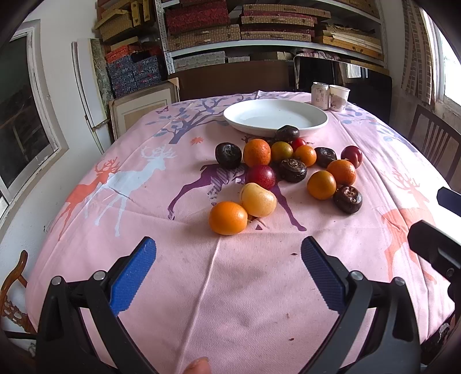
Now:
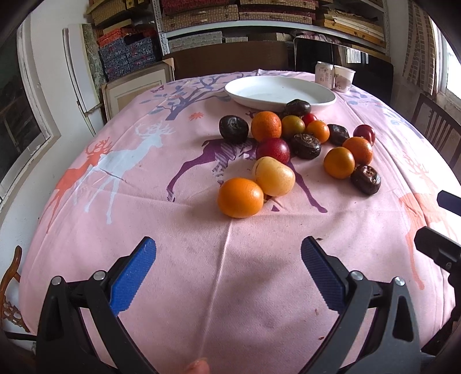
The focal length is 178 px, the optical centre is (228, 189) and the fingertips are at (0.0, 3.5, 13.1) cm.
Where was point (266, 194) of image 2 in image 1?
[251, 215]
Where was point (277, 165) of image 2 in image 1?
[259, 190]
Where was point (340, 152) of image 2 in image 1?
[322, 175]
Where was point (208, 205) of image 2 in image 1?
[202, 224]
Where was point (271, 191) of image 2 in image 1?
[254, 212]
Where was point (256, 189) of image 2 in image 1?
[241, 211]
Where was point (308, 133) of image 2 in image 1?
[295, 157]
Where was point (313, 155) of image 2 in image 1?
[299, 178]
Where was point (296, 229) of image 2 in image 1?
[275, 245]
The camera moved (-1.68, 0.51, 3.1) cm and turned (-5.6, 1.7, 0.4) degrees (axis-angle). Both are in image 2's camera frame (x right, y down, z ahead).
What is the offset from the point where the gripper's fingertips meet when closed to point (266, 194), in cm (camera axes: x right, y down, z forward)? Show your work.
In image 1: (251, 215)
Lens distortion: small
With the camera's turn undone = (251, 215) rotated by (5.6, -1.7, -0.4) degrees = (246, 197)
Shift in x = 246 - 266 = -20 px
Pixels from centre = 246 - 228 = 18 px
Depth = (focal length * move right - pixels from centre * move ahead) / shift = (178 * (-1.68) - 18 * 3.1) / (-20) = (-299.04 - 55.8) / (-20) = -354.84 / (-20) = 17.7 cm
Right of the camera = (x - centre x) * depth / focal length = (266 - 228) * 17.7 / 178 = 3.8 cm
Down from the camera = (y - centre y) * depth / focal length = (194 - 189) * 17.7 / 178 = 0.5 cm
Offset = (right, down, depth) - fingertips = (3.8, 0.5, 17.7) - (0.0, 3.5, 13.1) = (3.8, -3.0, 4.6) cm
If I closed now, would that point be between the fingertips? no
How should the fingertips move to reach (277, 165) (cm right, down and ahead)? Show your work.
In image 1: (259, 190)
Lens distortion: small
With the camera's turn undone = (259, 190) rotated by (5.6, -1.7, -0.4) degrees = (254, 172)
Shift in x = 254 - 277 = -23 px
Pixels from centre = 254 - 228 = 26 px
Depth = (focal length * move right - pixels from centre * move ahead) / shift = (178 * (-1.68) - 26 * 3.1) / (-23) = (-299.04 - 80.6) / (-23) = -379.64 / (-23) = 16.5 cm
Right of the camera ~ 4.7 cm
Down from the camera ~ -2.3 cm
Offset = (right, down, depth) - fingertips = (4.7, -2.3, 16.5) - (0.0, 3.5, 13.1) = (4.7, -5.8, 3.4) cm
If I closed now, would that point be between the fingertips? no
